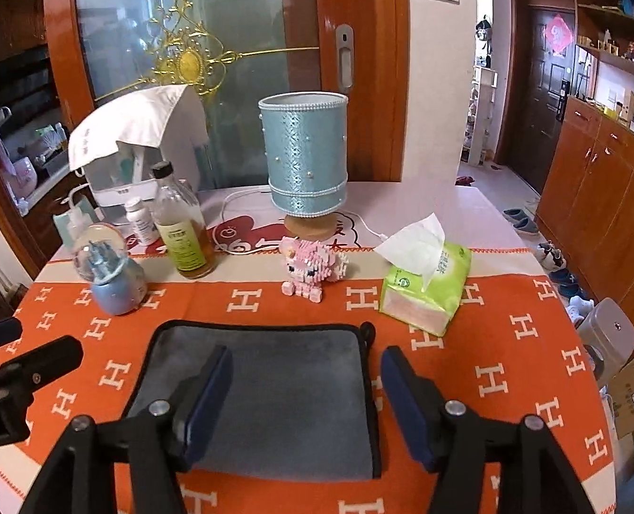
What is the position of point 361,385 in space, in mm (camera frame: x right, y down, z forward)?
(52, 144, 301)

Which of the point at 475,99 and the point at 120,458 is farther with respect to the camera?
the point at 475,99

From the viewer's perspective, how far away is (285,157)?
1.369ft

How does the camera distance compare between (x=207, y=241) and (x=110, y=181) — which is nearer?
(x=207, y=241)

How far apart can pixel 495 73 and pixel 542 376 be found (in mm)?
3020

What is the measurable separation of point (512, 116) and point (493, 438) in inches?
132.64

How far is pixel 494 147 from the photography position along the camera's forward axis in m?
2.582

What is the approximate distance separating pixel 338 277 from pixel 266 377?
0.595 feet

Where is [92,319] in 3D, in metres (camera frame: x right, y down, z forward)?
(-0.400, 0.105, 0.394)

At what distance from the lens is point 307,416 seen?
0.917 ft

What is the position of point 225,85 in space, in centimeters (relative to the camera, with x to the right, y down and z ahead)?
(-20.8, -40.7, 57.1)

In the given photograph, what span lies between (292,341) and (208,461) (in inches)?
7.17

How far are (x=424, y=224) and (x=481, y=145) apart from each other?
284.4cm

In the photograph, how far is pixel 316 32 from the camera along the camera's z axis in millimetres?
491

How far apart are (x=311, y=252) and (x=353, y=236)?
0.546 ft

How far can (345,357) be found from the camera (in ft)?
1.085

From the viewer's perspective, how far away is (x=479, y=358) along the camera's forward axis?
0.329m

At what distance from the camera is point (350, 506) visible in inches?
8.26

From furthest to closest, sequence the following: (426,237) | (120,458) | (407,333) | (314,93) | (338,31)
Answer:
(338,31), (314,93), (426,237), (407,333), (120,458)

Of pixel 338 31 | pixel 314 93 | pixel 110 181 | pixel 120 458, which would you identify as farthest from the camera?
pixel 110 181

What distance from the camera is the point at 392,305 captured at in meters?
0.375

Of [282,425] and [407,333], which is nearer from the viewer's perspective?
[282,425]

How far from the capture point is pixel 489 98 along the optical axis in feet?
7.228
